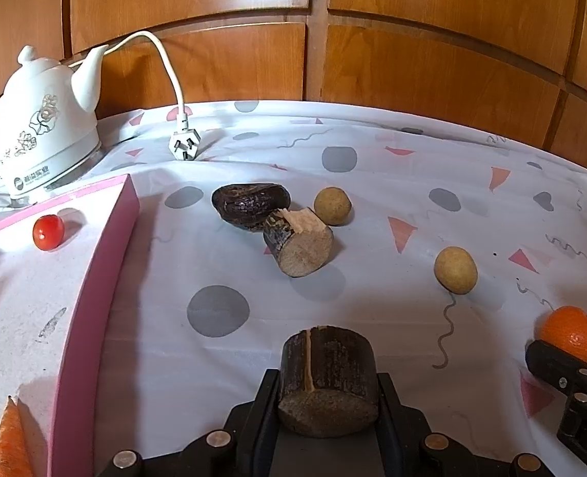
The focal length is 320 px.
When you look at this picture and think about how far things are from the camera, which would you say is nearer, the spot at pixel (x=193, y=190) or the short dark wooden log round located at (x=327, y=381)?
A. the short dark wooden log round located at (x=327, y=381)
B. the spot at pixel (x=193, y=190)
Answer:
A.
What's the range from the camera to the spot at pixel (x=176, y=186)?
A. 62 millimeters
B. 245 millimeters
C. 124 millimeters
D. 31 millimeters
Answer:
B.
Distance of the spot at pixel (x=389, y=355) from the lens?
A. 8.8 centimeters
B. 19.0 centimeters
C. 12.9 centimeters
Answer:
C.
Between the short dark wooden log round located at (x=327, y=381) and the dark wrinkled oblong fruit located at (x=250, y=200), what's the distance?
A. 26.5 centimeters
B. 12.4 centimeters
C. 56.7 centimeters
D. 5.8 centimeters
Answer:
B.
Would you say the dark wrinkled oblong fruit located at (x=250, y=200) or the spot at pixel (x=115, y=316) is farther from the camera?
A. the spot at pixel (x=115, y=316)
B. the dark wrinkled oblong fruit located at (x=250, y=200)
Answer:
B.
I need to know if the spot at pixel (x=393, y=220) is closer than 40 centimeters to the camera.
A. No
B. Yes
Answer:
B.
